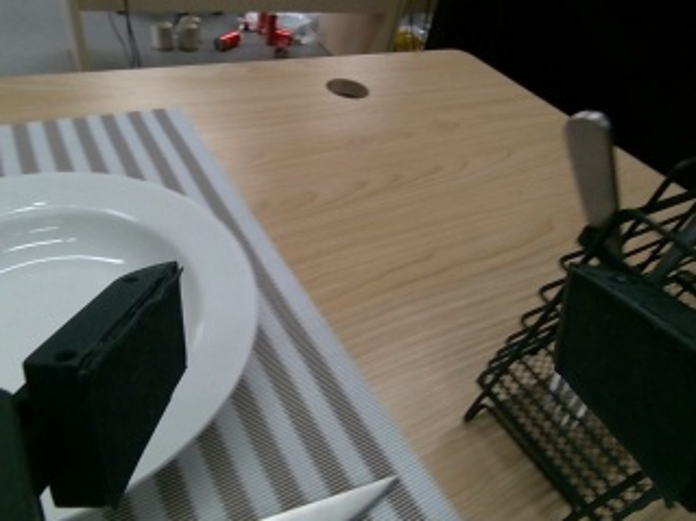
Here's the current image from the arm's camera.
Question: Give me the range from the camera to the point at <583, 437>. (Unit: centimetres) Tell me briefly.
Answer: The point at <583, 437> is at a depth of 25.8 centimetres.

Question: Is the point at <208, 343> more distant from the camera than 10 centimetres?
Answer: yes

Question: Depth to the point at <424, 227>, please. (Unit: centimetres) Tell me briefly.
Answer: The depth of the point at <424, 227> is 37.1 centimetres.

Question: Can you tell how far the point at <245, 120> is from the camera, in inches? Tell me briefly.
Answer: The distance between the lens and the point at <245, 120> is 17.4 inches.

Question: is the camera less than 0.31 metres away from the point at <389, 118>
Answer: no

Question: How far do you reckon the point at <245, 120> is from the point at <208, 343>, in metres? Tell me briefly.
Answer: The straight-line distance between the point at <245, 120> and the point at <208, 343> is 0.281 metres.

